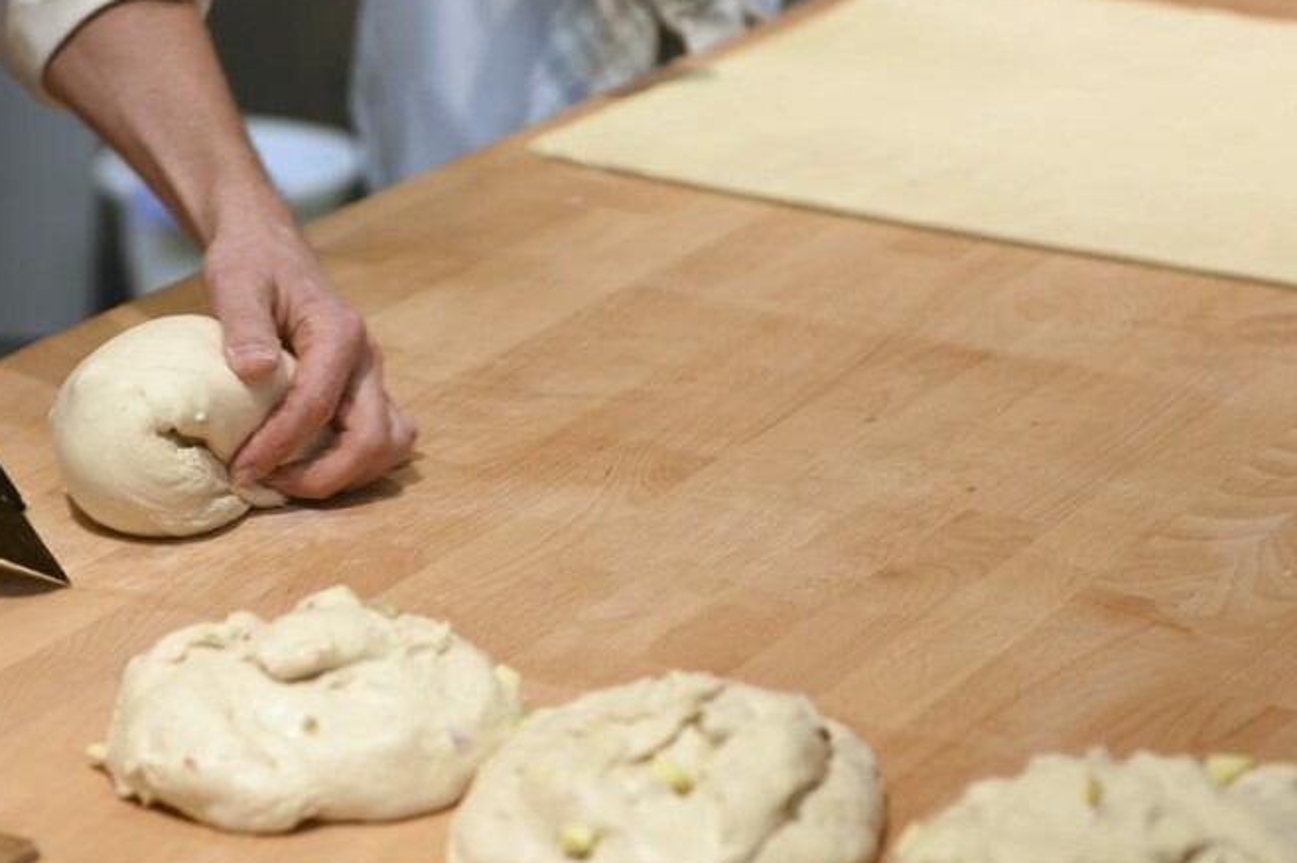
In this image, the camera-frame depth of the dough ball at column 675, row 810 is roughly 1.451 metres.
